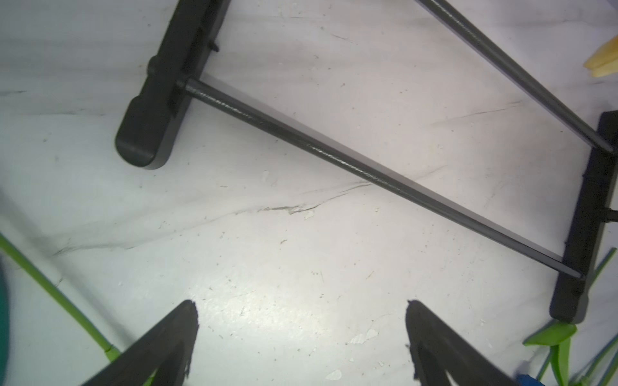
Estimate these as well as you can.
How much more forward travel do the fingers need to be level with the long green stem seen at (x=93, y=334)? The long green stem seen at (x=93, y=334): 0.03 meters.
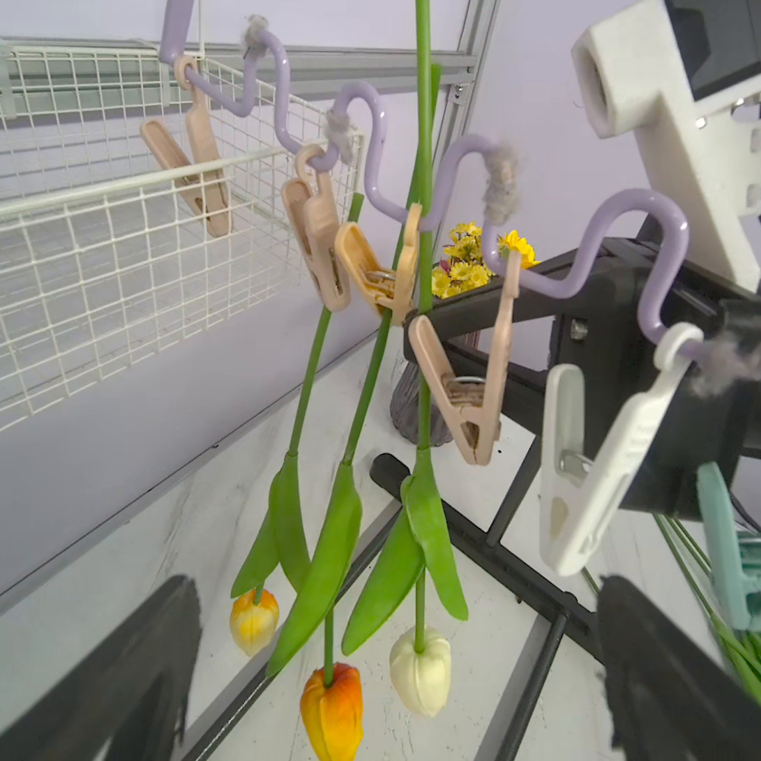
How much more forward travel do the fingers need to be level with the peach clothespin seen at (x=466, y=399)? The peach clothespin seen at (x=466, y=399): 0.08 meters.
